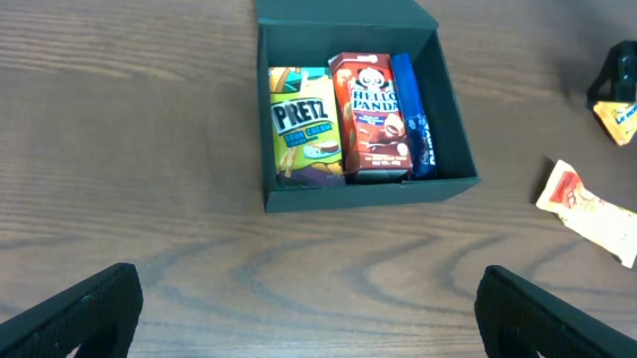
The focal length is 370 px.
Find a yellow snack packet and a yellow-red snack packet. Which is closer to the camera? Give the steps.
Yellow snack packet: pixel (623, 116), depth ≈ 47.2 cm
Yellow-red snack packet: pixel (609, 226), depth ≈ 41.5 cm
Comparison: 41.5 < 47.2
Closer: yellow-red snack packet
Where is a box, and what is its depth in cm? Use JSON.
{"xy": [334, 7], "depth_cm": 41.9}
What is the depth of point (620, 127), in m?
0.472
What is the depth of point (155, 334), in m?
0.328
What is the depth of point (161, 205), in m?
0.370
